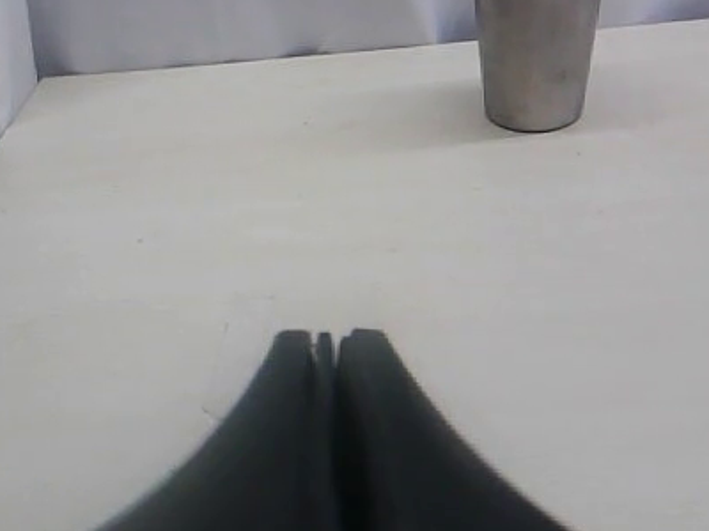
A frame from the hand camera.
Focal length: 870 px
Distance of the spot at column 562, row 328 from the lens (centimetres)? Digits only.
40.3
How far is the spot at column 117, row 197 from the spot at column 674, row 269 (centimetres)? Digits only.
32.3
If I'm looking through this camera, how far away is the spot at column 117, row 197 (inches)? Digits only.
21.1
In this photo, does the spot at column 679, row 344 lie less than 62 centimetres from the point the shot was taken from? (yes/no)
Yes.
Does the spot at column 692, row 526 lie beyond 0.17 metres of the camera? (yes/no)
Yes.
